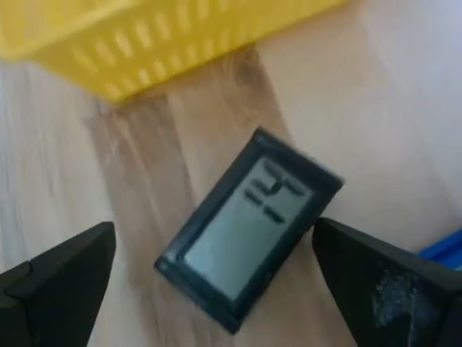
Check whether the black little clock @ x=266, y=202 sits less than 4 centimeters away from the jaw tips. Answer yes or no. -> yes
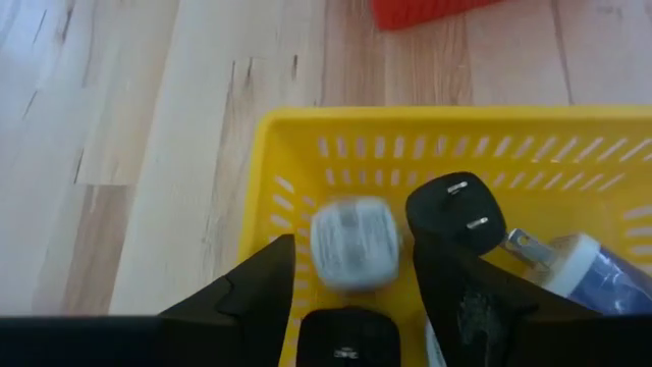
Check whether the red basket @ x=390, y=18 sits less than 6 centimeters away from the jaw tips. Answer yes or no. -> no
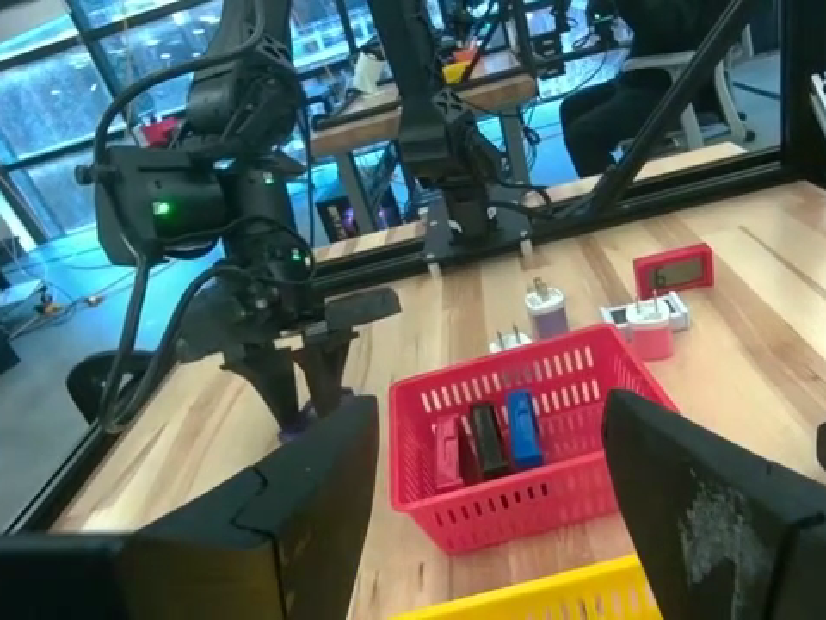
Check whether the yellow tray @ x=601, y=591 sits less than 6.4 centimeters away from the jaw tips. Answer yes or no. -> no
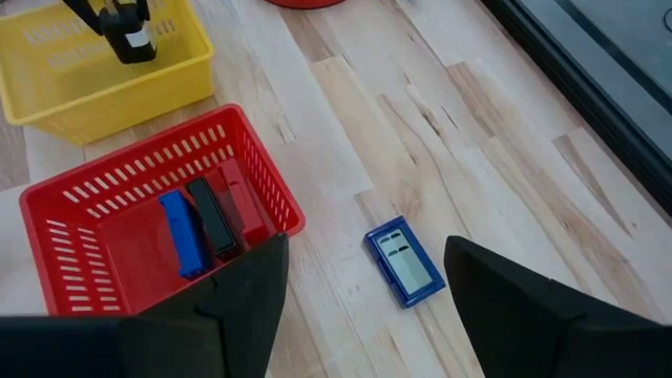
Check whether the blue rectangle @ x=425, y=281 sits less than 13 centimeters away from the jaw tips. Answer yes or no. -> no
